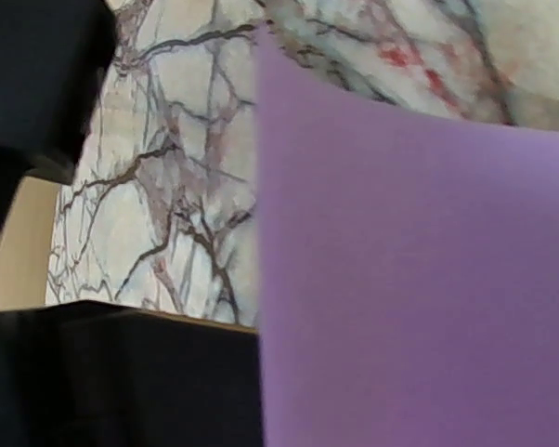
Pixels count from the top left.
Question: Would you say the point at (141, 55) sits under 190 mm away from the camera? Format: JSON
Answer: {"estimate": false}

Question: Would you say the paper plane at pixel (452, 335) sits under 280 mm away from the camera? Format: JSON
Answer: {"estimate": true}

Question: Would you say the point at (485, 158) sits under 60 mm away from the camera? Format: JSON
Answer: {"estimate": false}

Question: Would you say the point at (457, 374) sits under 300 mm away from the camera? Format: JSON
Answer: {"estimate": true}

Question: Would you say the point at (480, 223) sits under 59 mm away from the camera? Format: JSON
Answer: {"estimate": false}

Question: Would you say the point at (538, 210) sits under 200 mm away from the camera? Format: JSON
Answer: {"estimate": true}

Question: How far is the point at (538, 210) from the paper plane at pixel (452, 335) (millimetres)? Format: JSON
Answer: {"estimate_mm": 30}

